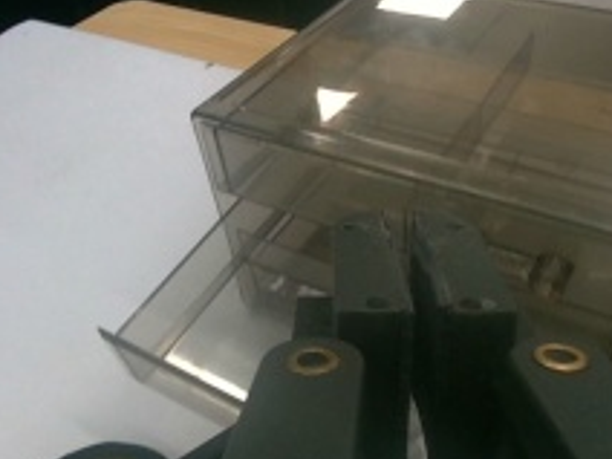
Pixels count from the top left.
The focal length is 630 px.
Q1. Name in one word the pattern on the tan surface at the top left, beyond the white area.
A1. Woodgrain

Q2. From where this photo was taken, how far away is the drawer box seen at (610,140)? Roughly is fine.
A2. 192 mm

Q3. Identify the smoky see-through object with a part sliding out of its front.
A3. It is a translucent plastic drawer box with one drawer pulled open.

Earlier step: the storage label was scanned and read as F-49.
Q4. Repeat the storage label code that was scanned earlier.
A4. The scanned storage label code was F-49.

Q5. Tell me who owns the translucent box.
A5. I can't tell who owns the box from the photo.

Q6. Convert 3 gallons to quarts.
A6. 12 quarts

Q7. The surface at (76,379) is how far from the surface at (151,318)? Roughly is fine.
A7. 77 mm

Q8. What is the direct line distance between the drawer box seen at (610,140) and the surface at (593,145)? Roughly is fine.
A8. 7 mm

